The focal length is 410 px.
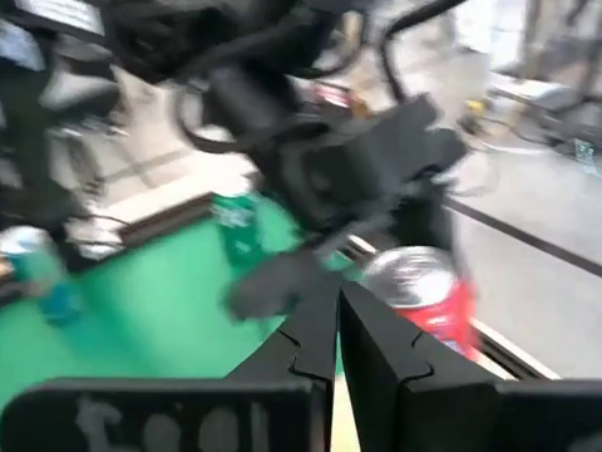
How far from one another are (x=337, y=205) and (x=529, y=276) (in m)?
1.722

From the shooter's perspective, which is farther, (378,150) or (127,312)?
(127,312)

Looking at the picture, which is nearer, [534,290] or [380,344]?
[380,344]

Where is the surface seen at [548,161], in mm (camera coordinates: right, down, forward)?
(1487, -388, 2420)

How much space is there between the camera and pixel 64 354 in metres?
0.534

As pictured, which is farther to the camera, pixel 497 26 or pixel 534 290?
pixel 497 26

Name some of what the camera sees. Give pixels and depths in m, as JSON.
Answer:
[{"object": "red soda can", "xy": [419, 291], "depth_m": 0.214}]

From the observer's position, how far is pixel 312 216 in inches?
8.98

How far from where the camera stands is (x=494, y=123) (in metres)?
2.841

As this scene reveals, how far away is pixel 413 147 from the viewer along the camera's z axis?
0.220 m

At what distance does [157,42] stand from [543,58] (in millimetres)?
3491

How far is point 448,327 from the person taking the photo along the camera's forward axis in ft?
0.705

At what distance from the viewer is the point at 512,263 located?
5.703 feet

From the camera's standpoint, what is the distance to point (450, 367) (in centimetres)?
6.2

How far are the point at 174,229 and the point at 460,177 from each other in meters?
2.031

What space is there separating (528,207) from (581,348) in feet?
2.930

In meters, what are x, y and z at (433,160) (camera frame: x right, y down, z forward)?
(0.076, -0.038, 0.232)

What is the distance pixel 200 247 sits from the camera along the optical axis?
0.696 metres
